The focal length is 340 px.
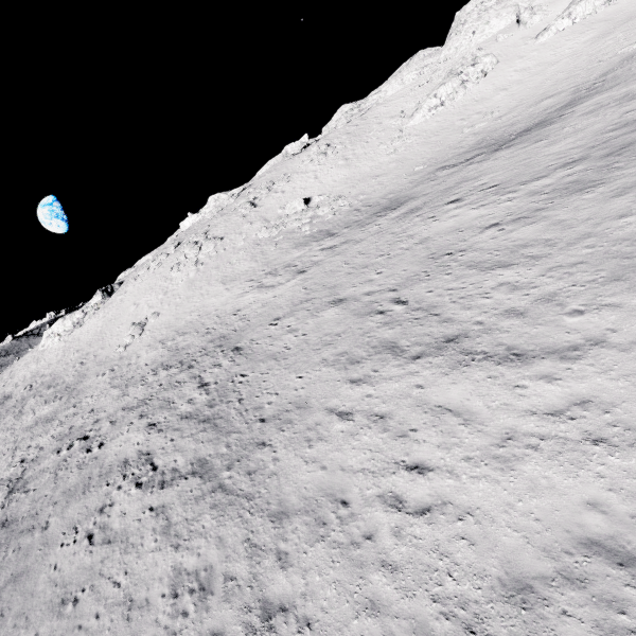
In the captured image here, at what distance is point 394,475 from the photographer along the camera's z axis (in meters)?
8.97

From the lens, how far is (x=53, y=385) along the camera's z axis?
35.1m

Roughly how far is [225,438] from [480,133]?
114ft

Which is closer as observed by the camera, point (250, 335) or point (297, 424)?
point (297, 424)

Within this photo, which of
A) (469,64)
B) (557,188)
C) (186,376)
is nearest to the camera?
(557,188)

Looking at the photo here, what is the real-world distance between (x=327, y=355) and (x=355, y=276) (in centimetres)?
673

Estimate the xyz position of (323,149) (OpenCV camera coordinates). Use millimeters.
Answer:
(801, -23202, 46583)

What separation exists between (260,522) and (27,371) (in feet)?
169

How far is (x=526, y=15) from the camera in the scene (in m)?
39.8

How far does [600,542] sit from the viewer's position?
6039 mm

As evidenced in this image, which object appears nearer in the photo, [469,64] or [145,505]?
[145,505]

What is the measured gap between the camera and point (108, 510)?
1319 cm

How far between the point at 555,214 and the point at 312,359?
1209 centimetres

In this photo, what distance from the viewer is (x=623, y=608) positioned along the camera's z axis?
5.30 metres

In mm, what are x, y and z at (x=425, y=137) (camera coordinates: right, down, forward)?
(12040, -20242, 37627)

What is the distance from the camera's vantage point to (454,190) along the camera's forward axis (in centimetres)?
2288

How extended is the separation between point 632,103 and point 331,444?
2492 centimetres

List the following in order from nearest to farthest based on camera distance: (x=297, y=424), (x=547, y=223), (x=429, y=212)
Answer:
(x=297, y=424)
(x=547, y=223)
(x=429, y=212)

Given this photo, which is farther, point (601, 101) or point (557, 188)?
point (601, 101)

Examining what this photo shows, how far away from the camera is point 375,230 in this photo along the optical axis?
24747 mm

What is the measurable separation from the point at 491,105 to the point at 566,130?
18101mm

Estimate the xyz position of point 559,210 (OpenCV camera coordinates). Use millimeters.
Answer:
(10285, -4594, 14298)

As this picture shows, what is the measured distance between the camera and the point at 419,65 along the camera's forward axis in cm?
5289
